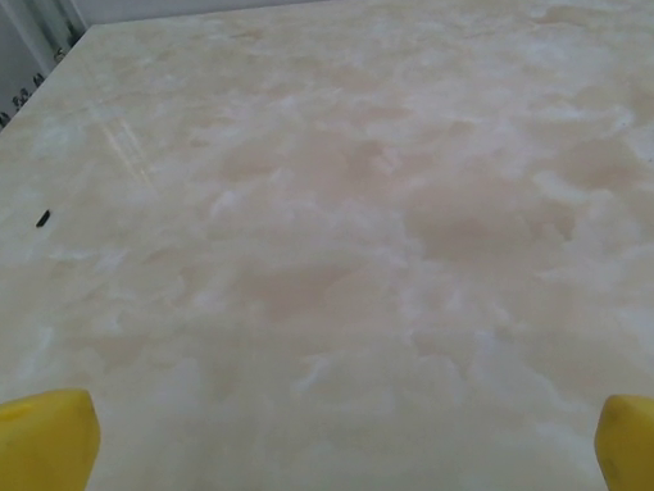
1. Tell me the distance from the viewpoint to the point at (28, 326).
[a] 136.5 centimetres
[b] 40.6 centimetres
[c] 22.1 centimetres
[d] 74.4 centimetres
[c]
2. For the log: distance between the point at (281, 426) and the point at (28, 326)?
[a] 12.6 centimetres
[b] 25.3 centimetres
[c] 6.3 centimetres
[a]
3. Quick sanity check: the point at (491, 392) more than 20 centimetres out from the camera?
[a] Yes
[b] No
[b]
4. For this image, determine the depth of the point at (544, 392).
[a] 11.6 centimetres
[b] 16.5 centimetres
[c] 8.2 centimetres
[b]
